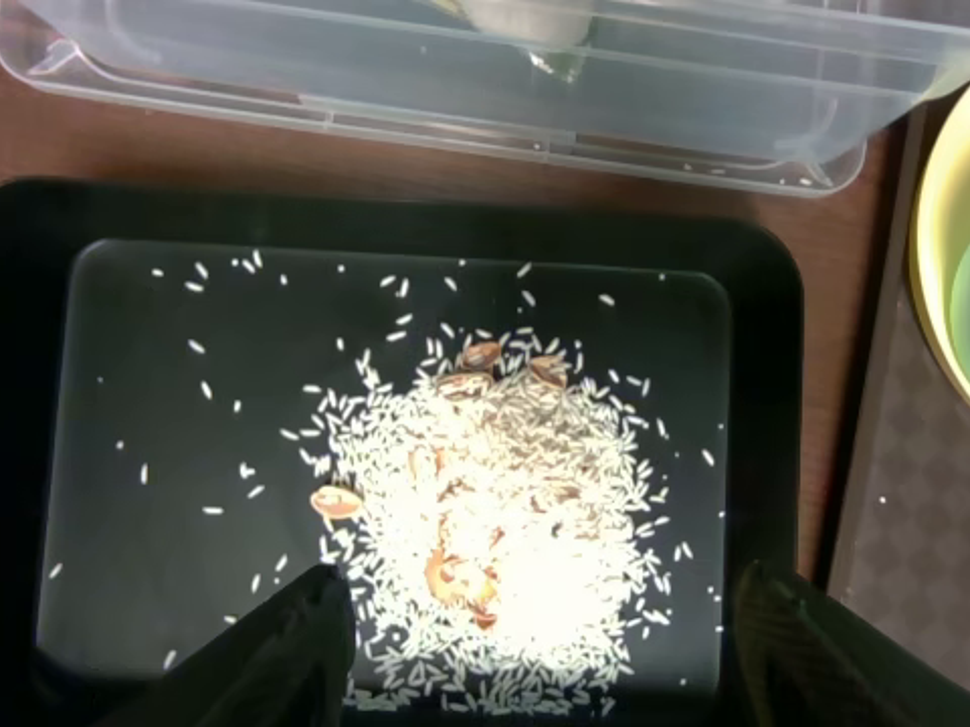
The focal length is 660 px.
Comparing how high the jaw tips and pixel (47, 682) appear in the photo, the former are higher.
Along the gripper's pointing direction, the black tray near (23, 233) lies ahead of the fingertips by 14.2 centimetres.
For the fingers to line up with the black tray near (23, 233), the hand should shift 17.1 centimetres to the left.
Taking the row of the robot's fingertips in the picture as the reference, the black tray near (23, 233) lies above it.
